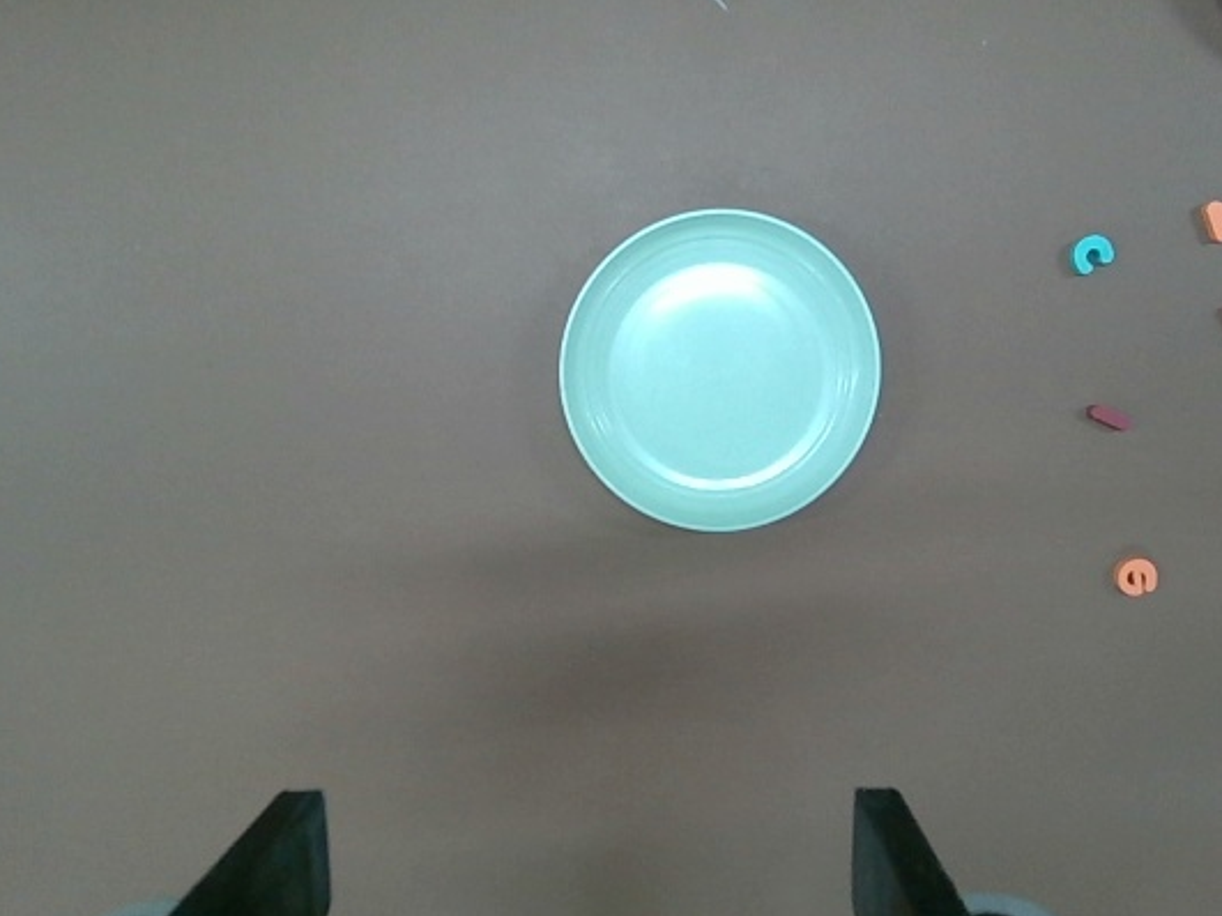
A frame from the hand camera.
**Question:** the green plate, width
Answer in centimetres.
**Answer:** Roughly 19.7 cm.

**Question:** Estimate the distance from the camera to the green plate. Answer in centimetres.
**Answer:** Roughly 56.8 cm.

